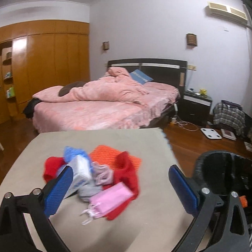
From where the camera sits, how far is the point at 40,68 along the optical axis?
6.858 feet

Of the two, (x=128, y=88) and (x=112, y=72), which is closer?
(x=128, y=88)

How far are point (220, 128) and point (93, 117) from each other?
1.956 metres

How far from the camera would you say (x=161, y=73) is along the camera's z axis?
2069 mm

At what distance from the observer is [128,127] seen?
88.1 cm

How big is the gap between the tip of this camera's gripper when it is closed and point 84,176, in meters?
0.110

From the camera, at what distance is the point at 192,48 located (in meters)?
1.562

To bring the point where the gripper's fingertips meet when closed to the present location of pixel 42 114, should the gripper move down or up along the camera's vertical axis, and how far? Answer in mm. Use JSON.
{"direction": "up", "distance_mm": 174}

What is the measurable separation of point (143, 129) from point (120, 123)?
315 millimetres

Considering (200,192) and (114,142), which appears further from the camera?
(114,142)

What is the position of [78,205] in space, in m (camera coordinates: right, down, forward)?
(-0.103, 0.172, 0.200)

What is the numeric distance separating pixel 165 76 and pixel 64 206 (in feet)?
7.688

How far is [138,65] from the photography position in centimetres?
230.1

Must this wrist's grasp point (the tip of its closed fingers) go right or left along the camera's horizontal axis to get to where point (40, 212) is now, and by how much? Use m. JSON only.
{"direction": "left", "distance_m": 0.041}

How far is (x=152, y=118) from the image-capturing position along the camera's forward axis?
3.968 ft

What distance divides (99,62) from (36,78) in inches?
70.39

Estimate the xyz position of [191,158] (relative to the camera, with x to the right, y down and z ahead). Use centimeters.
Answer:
(65.3, 32.1, 103.1)

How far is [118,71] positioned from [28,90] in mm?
2242

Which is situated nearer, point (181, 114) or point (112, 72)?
point (112, 72)

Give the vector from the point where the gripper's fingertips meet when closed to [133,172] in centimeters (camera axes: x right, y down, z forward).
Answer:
(2.4, 6.5, 12.6)

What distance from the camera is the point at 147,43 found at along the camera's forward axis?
204.1 cm

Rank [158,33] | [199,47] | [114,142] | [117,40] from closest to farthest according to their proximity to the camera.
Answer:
[114,142] → [199,47] → [158,33] → [117,40]

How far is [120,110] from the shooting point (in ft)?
2.963

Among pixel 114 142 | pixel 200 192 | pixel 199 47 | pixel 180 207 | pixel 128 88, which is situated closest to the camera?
pixel 200 192

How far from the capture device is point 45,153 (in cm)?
34.9

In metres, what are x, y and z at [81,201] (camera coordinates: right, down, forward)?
(-0.099, 0.166, 0.212)

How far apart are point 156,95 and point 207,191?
1464 mm
